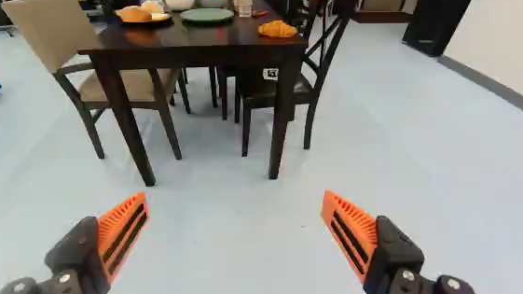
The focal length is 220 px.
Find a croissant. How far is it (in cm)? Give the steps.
Pixel: (275, 29)
Edges: (258, 28), (295, 28)
Apparent span = 295 - 258 = 37 px
Physical span ≈ 12.9 cm
Depth = focal length × physical span / apparent span = 220 × 12.9 / 37 = 76.7 cm
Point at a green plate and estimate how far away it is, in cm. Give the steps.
Pixel: (199, 15)
Edges: (180, 15), (233, 15)
Apparent span = 233 - 180 = 53 px
Physical span ≈ 24.4 cm
Depth = focal length × physical span / apparent span = 220 × 24.4 / 53 = 101.3 cm
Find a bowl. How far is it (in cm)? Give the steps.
Pixel: (177, 4)
Edges: (165, 3), (193, 3)
Apparent span = 193 - 165 = 28 px
Physical span ≈ 14.0 cm
Depth = focal length × physical span / apparent span = 220 × 14.0 / 28 = 110.0 cm
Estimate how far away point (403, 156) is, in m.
1.355
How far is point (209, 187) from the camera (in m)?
1.170
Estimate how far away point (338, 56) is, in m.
2.634
